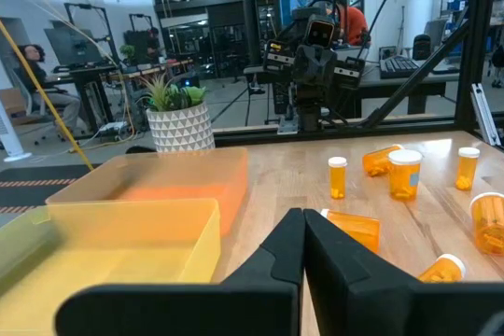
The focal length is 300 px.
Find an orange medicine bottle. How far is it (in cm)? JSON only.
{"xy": [468, 153], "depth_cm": 43.0}
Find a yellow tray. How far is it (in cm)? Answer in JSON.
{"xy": [70, 247], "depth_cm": 40.4}
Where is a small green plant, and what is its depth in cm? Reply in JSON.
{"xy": [169, 98], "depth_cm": 61.9}
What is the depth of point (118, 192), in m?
0.548
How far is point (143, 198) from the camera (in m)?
0.534
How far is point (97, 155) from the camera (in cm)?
355.0
